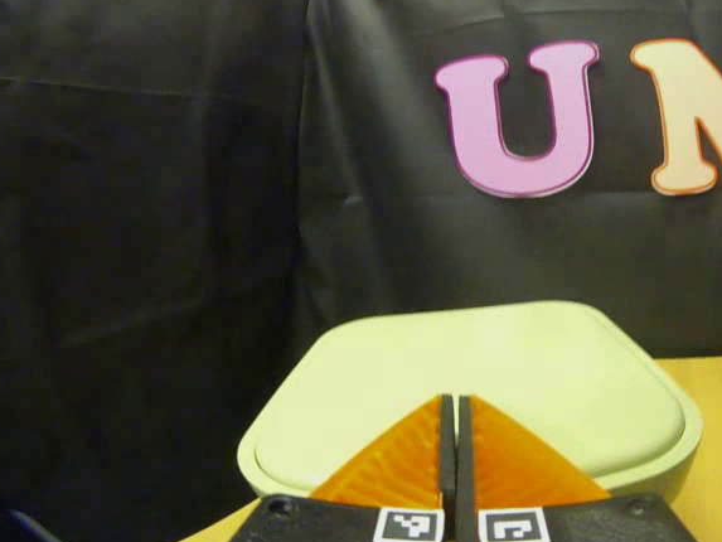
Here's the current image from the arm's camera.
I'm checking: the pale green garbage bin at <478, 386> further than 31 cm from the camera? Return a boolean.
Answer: false
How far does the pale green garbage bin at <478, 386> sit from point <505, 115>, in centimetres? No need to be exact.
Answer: 59 cm
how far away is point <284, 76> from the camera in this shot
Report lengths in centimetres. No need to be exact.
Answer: 77 cm
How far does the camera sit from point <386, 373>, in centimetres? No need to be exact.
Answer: 23 cm
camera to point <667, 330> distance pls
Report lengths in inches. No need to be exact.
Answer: 22 in
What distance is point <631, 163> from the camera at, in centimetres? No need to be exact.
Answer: 50 cm
